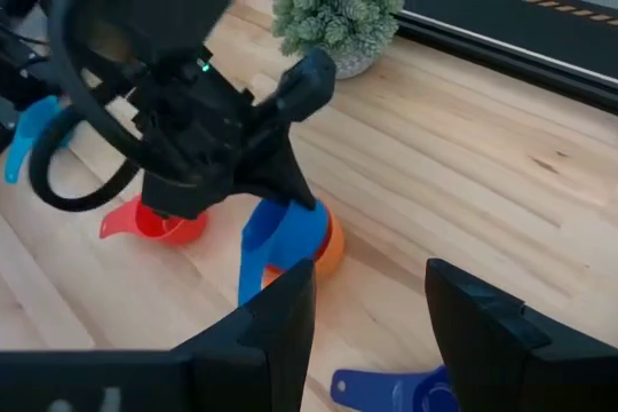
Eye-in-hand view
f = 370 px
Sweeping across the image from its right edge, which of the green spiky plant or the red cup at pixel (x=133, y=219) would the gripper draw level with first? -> the green spiky plant
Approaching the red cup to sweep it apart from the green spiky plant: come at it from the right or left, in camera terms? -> right
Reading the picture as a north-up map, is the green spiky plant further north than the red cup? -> yes
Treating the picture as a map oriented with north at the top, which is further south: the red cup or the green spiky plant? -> the red cup
